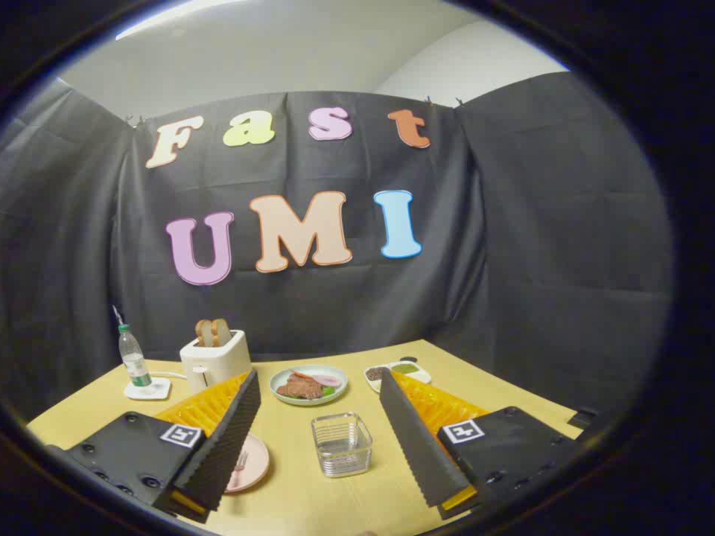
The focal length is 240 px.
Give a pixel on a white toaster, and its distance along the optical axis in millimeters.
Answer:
(216, 357), 420 millimeters

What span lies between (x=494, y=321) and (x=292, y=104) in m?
1.412

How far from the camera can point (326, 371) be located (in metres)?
0.638

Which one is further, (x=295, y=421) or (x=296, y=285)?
(x=296, y=285)

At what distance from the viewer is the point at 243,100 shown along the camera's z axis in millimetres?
828

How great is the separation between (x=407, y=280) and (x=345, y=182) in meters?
0.504

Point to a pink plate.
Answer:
[252,464]

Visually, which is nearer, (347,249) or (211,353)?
(211,353)

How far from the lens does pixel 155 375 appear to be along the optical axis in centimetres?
50.9

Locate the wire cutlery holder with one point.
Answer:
(342, 444)

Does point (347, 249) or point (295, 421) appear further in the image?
point (347, 249)

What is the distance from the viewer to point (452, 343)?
3.138 ft

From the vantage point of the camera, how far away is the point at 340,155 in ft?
3.016

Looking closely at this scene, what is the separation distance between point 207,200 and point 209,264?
0.986 feet

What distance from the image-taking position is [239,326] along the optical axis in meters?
0.835

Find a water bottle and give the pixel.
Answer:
(133,359)

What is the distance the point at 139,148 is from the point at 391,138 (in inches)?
49.34

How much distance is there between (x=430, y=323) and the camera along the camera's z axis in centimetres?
94.1

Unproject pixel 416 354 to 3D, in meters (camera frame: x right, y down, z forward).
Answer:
(0.207, 0.329, 0.758)

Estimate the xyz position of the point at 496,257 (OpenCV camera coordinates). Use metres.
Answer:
(0.573, -0.052, 0.887)

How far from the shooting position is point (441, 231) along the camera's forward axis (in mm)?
945
